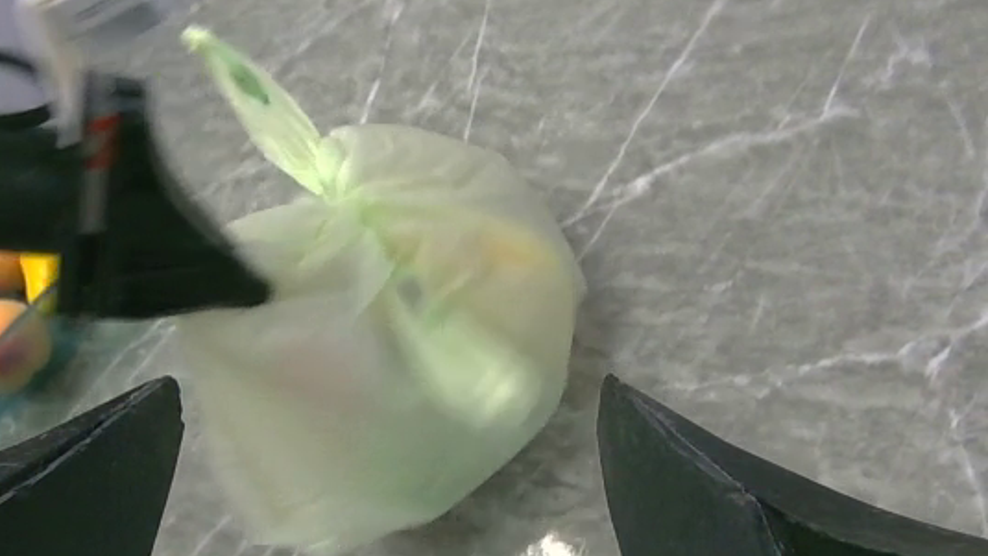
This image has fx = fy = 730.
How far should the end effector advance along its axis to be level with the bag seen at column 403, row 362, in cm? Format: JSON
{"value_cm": 13.3}
